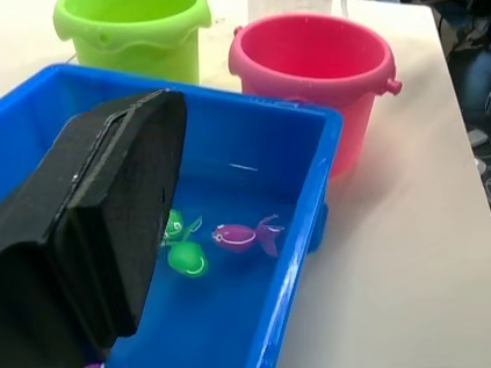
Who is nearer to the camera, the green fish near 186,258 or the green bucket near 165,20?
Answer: The green fish
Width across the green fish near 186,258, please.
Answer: 2.0 centimeters
